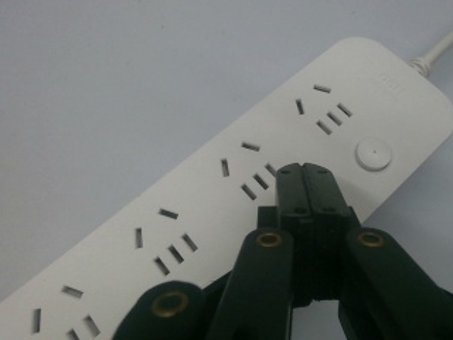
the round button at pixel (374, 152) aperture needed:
1.4 centimeters
